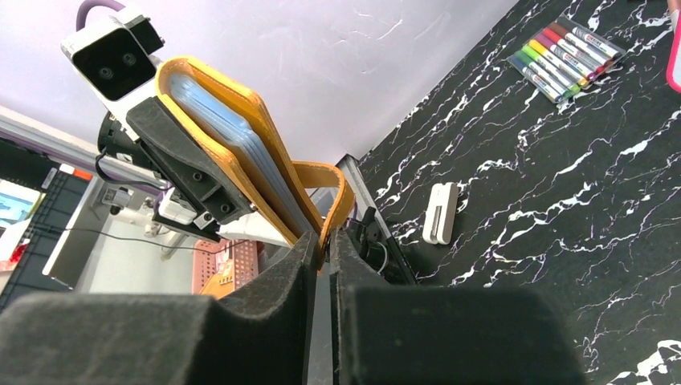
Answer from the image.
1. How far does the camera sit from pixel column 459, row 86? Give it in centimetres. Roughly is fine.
69
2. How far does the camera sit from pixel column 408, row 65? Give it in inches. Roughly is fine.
29
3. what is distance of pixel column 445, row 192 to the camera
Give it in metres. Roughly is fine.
0.58
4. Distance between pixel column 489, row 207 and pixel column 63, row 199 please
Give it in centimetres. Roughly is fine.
296
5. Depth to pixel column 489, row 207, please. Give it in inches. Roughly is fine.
21
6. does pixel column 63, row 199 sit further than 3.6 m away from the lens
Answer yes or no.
no
